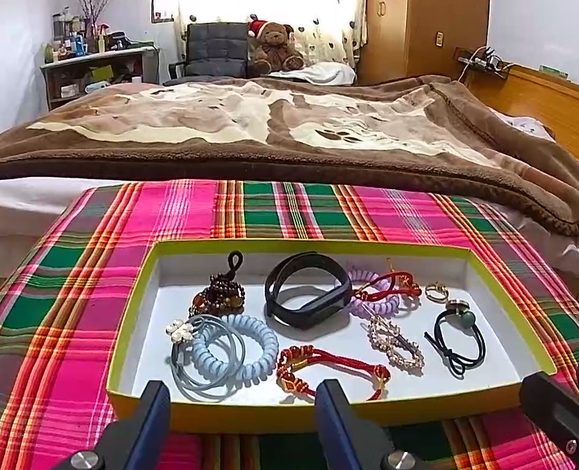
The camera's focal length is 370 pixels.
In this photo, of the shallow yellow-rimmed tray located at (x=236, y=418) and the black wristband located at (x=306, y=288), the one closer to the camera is the shallow yellow-rimmed tray.
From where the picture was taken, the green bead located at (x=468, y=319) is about 263 mm away.
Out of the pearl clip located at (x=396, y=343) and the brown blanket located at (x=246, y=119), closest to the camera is the pearl clip.
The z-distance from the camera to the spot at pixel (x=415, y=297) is 294 mm.
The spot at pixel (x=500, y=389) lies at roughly 179 mm from the camera.
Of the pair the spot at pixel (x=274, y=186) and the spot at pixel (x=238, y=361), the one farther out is the spot at pixel (x=274, y=186).
